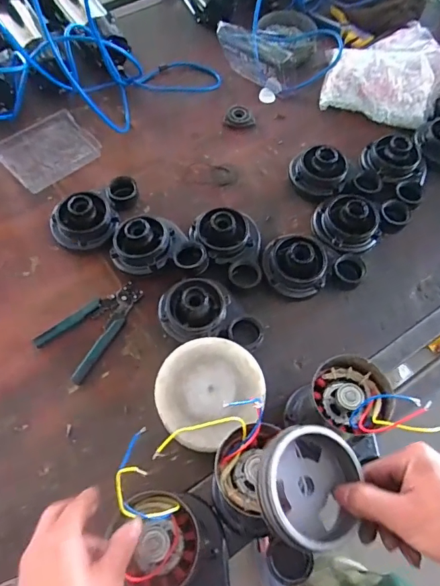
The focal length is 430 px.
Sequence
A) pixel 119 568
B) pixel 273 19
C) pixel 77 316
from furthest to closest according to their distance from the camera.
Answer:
pixel 273 19 → pixel 77 316 → pixel 119 568

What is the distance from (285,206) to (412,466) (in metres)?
0.573

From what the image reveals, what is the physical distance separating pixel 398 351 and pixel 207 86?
69.5 cm

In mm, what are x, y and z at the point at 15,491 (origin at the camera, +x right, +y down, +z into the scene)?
(-281, 273, 584)

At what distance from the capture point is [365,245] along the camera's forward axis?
2.441ft

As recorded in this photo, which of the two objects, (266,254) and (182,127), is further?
(182,127)

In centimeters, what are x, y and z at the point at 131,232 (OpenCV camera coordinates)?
(-14.5, -9.9, 69.4)

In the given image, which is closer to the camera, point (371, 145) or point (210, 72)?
point (371, 145)

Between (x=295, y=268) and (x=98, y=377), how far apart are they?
14.28 inches

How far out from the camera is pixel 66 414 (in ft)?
2.066

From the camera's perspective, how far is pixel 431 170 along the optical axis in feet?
2.693

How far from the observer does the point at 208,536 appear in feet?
1.771

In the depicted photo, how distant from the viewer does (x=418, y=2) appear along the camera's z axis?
1.040 meters

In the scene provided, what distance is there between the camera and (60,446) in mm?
605

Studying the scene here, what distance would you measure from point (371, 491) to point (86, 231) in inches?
23.16

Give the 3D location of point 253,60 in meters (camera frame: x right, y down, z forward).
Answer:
(0.073, -0.508, 0.930)

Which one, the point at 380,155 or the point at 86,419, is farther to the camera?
the point at 380,155

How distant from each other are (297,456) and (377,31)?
3.619ft

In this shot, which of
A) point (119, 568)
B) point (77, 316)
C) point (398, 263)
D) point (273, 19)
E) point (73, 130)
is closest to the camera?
point (119, 568)

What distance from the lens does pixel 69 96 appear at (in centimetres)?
90.3

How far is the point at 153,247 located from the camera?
0.710 meters

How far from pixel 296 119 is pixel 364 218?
327mm

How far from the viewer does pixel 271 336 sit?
27.61 inches
